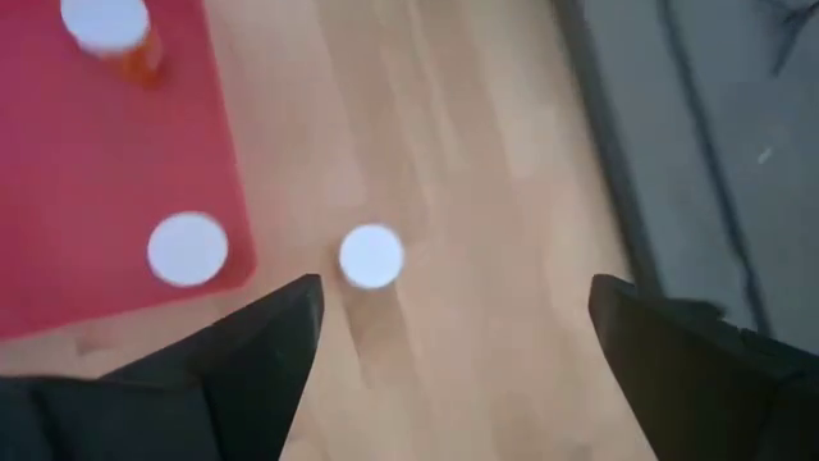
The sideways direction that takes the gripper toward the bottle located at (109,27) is left.
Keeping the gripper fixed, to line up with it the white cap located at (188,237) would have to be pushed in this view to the right.
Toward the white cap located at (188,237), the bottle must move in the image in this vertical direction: down.
